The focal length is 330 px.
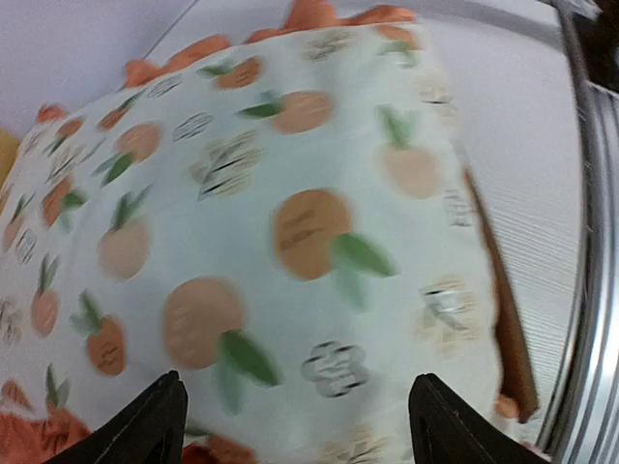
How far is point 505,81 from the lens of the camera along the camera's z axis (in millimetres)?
354

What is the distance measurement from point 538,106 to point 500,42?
134mm

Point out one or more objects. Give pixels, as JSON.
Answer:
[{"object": "rail", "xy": [590, 289]}, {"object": "cushion", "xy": [290, 222]}]

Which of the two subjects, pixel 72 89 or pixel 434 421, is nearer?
pixel 434 421

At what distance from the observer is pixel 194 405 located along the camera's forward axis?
0.130 m

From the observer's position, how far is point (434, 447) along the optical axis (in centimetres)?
7.5

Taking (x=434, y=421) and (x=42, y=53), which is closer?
(x=434, y=421)

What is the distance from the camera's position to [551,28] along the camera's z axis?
37.9 cm

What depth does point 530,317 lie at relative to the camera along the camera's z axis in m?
0.256

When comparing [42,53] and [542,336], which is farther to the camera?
[42,53]

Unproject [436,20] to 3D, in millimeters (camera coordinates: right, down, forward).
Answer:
(214, -322, 418)

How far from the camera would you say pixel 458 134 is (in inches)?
13.34

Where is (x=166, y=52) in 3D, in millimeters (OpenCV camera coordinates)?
(-244, -317, 512)

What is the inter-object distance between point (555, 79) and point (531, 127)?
0.122 m

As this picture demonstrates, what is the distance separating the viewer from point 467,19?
0.410 metres

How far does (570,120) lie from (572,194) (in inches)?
4.57

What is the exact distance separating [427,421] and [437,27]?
520 millimetres

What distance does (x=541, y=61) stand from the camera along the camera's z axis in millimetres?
357
